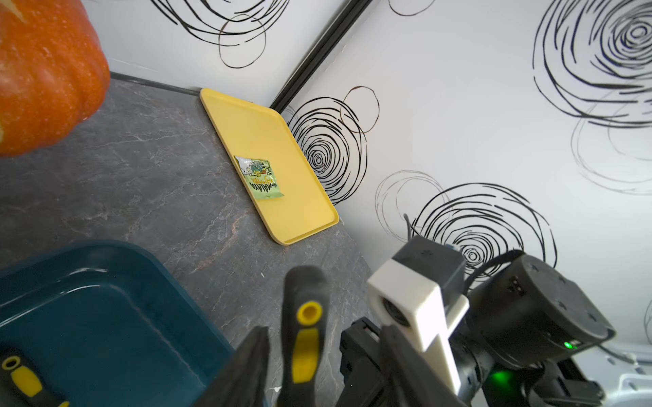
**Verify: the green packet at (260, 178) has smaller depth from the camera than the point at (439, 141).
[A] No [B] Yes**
[B]

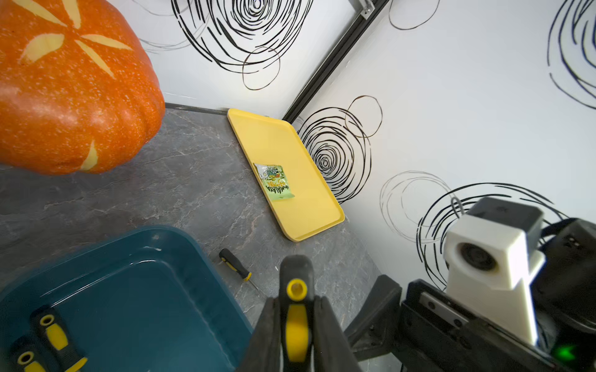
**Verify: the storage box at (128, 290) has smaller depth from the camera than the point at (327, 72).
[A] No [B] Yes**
[B]

